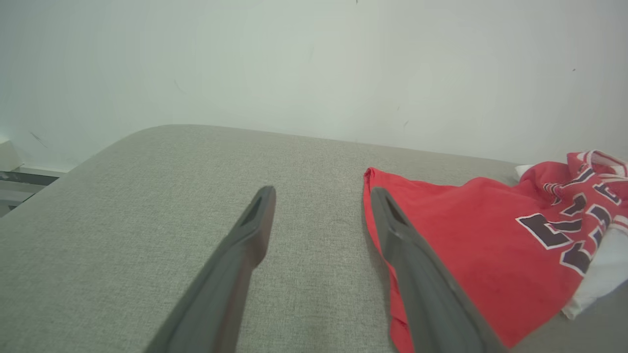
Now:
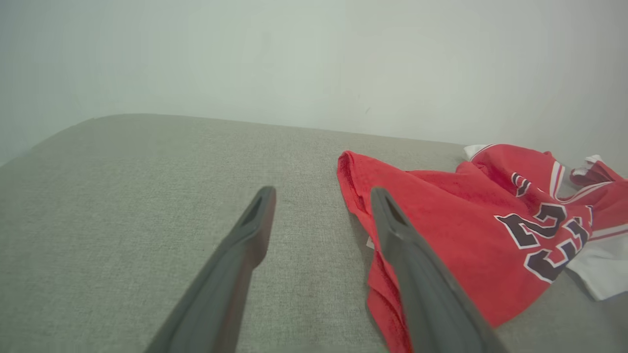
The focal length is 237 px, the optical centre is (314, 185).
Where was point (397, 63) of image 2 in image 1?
[441, 76]
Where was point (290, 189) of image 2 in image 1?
[343, 207]
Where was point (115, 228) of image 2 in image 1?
[181, 241]
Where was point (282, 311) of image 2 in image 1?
[347, 338]
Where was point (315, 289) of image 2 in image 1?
[378, 316]
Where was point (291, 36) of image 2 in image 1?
[334, 50]
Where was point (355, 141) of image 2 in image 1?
[400, 157]
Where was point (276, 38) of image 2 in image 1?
[320, 53]
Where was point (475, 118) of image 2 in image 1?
[522, 133]
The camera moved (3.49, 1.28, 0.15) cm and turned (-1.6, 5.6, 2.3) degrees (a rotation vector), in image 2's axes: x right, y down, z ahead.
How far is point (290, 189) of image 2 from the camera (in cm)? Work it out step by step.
Match in image 1: (343, 207)
Lens distortion: small
Without the rotation = (343, 207) rotated by (1.6, -5.6, -2.3) degrees = (320, 199)
Parallax in x = 320 - 290 = 30 px
Pixels from centre = 320 - 314 = 6 px
Depth = (focal length * move right - pixels from centre * move ahead) / parallax = (237 * 3.49 - 6 * 0.15) / 30 = (827.13 - 0.9) / 30 = 826.23 / 30 = 27.5 cm
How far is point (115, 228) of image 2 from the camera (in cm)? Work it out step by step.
Match in image 1: (181, 241)
Lens distortion: too large to triangulate
Estimated depth ~ 20.2 cm
